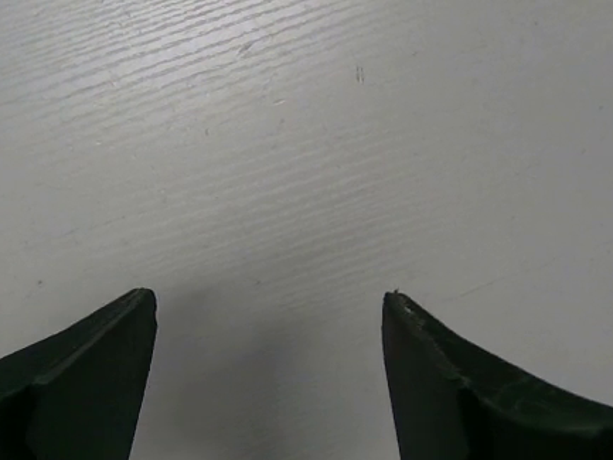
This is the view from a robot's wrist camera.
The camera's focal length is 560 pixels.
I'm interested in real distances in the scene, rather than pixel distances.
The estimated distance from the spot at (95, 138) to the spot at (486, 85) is 0.168 m.
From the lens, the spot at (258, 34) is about 0.228 m away.
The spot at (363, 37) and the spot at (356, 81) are 0.018 m apart.
